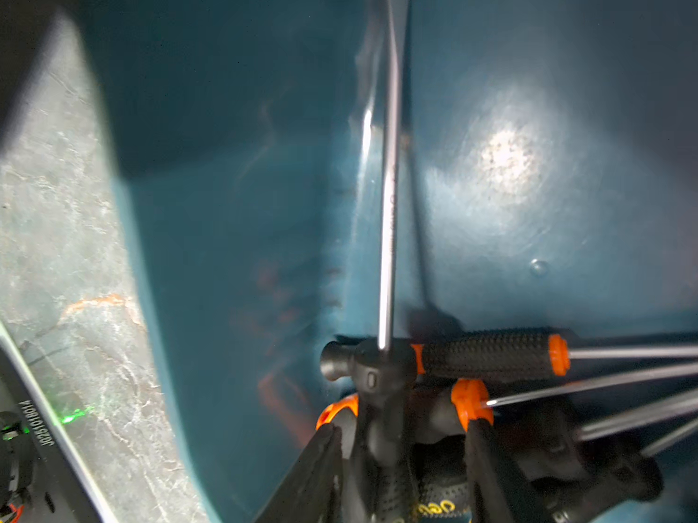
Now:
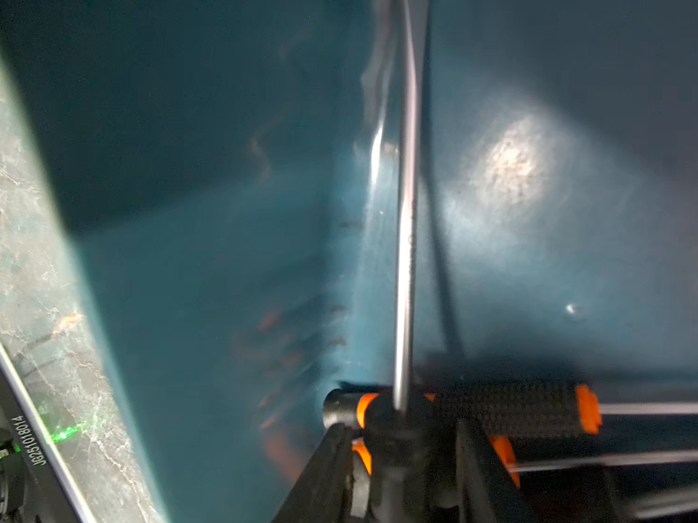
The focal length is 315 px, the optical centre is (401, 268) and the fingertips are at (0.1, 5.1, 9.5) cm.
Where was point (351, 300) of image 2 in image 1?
[346, 264]
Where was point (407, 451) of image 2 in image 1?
[388, 382]
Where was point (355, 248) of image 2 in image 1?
[349, 215]
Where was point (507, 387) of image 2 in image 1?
[484, 336]
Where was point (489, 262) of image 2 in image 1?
[465, 223]
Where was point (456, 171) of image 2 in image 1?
[437, 142]
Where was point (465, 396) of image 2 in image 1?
[445, 345]
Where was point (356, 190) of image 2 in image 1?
[350, 160]
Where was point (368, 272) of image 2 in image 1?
[361, 237]
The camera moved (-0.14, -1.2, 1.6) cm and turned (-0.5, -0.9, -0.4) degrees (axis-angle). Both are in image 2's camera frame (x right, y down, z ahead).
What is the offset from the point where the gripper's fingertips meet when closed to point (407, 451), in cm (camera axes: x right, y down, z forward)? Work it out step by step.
Same point in image 1: (388, 382)
Lens distortion: small
Corrected for the turn = (388, 382) rotated by (0.5, 0.9, 0.4) degrees = (392, 379)
Parallax in y = 379 - 451 = -72 px
Pixels from centre = 379 - 268 = 111 px
Depth = (focal length · move down - pixels from centre · move ahead) / parallax = (315 · (-1.2) - 111 · 1.6) / (-72) = (-378 - 177.6) / (-72) = -555.6 / (-72) = 7.7 cm
Right of the camera ≈ 0.1 cm
Down from the camera ≈ 4.2 cm
Offset = (right, down, depth) - fingertips = (0.1, 4.2, 7.7) - (0.1, 5.1, 9.5) = (0.0, -0.9, -1.8) cm
Is that point where the fingertips would close? maybe
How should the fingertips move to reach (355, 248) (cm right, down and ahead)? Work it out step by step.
Same point in image 1: (349, 215)
Lens distortion: small, but non-square pixels can throw off triangulation
Estimated depth ≈ 9.4 cm
Right of the camera = (x - centre x) · depth / focal length = (355 - 401) · 9.4 / 315 = -1.4 cm
Down from the camera = (y - centre y) · depth / focal length = (248 - 268) · 9.4 / 315 = -0.6 cm
Offset = (right, down, depth) - fingertips = (-1.4, -0.6, 9.4) - (0.1, 5.1, 9.5) = (-1.5, -5.7, -0.1) cm
Is that point where the fingertips would close? no
